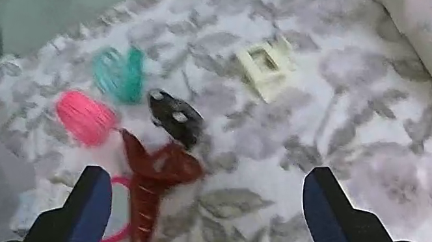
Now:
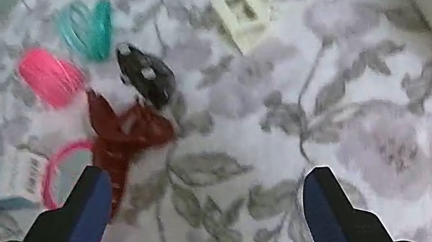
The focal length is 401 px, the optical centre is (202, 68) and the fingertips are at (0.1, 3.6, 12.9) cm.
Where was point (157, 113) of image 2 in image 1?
[186, 153]
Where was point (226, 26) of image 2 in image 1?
[249, 75]
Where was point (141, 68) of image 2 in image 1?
[172, 112]
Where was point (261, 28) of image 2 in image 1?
[281, 78]
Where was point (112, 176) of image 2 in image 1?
[142, 207]
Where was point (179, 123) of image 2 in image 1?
[207, 162]
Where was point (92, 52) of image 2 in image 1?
[124, 96]
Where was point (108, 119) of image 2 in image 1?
[140, 157]
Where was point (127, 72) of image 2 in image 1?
[158, 115]
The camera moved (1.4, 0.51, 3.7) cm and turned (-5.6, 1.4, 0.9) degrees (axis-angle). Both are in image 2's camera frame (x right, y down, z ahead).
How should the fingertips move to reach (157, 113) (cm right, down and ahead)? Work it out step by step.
In image 1: (186, 153)
Lens distortion: small
Corrected for the turn = (186, 153) rotated by (5.6, -1.4, -0.9) degrees = (178, 113)
Parallax in x = 178 - 157 = 21 px
Pixels from centre = 178 - 202 = -24 px
Depth = (focal length * move right - pixels from centre * move ahead) / parallax = (401 * 1.4 - (-24) * 3.7) / 21 = (561.4 - (-88.8)) / 21 = 650.2 / 21 = 31.0 cm
Right of the camera: about -3.6 cm
Down from the camera: about 3.6 cm
From the fingertips = (right, down, depth) - fingertips = (-3.6, 3.6, 31.0) - (0.1, 3.6, 12.9) = (-3.7, 0.0, 18.1) cm
Between the fingers? no
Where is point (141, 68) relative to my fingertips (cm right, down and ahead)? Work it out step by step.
In image 1: (172, 112)
Lens distortion: small
Corrected for the turn = (172, 112) rotated by (5.6, -1.4, -0.9) degrees = (163, 73)
Parallax in x = 163 - 141 = 22 px
Pixels from centre = 163 - 202 = -39 px
Depth = (focal length * move right - pixels from centre * move ahead) / parallax = (401 * 1.4 - (-39) * 3.7) / 22 = (561.4 - (-144.3)) / 22 = 705.7 / 22 = 32.1 cm
Right of the camera = (x - centre x) * depth / focal length = (141 - 202) * 32.1 / 401 = -4.9 cm
Down from the camera = (y - centre y) * depth / focal length = (68 - 68) * 32.1 / 401 = 0.0 cm
From the fingertips = (right, down, depth) - fingertips = (-4.9, 0.0, 32.1) - (0.1, 3.6, 12.9) = (-5.0, -3.6, 19.2) cm
Between the fingers? no
